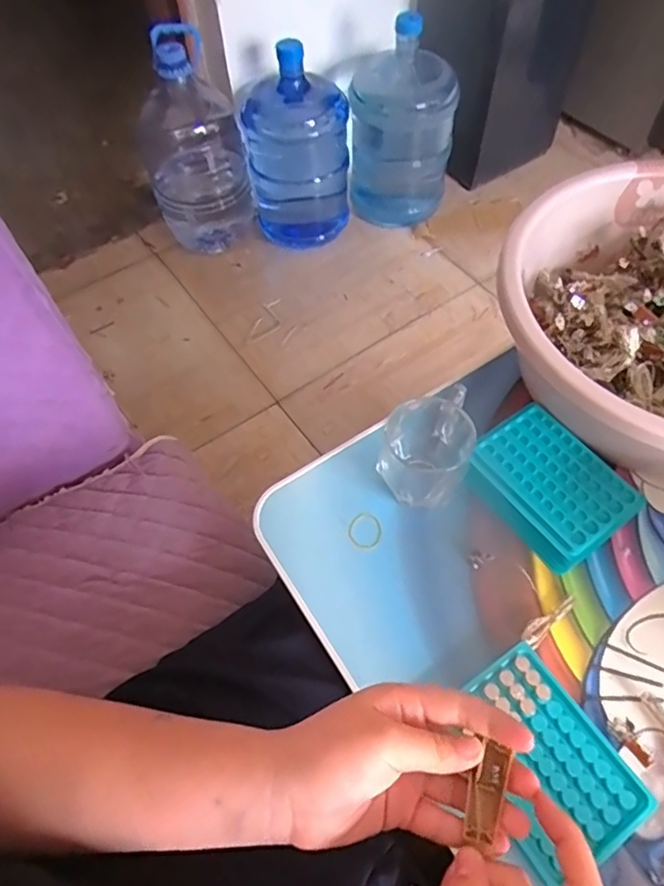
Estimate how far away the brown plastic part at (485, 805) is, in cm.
29.1
